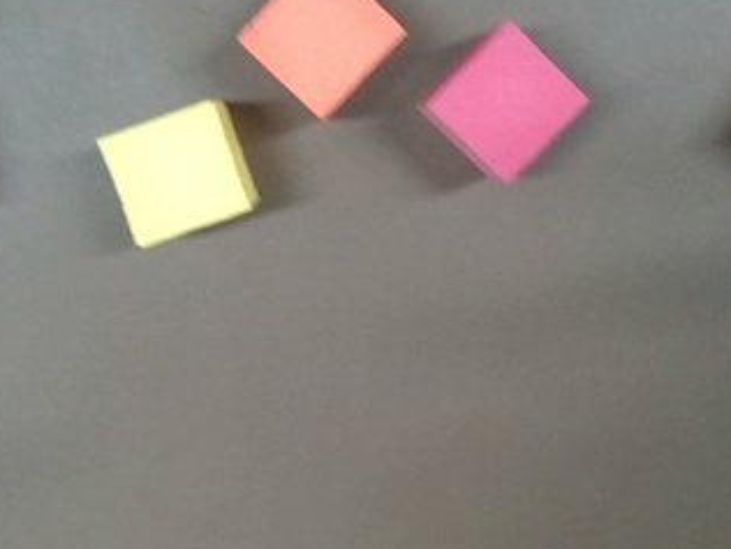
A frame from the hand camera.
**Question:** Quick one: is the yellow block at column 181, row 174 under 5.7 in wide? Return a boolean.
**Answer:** true

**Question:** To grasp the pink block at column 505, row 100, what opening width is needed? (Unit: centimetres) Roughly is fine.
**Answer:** 6 cm

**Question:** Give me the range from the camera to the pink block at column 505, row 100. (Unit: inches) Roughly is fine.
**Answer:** 18 in

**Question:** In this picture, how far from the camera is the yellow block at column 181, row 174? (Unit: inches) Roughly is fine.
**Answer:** 19 in

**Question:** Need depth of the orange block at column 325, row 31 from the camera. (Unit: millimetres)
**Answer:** 454 mm

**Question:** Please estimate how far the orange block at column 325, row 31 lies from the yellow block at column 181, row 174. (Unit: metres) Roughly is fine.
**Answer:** 0.10 m

